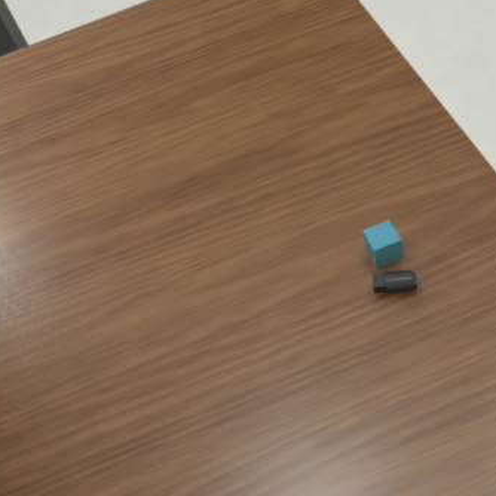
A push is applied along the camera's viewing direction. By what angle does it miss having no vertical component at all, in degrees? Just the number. 49
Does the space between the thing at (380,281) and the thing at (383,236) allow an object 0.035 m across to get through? no
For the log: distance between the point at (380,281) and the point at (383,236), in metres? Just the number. 0.049
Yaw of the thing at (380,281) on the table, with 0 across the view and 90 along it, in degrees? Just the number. 4
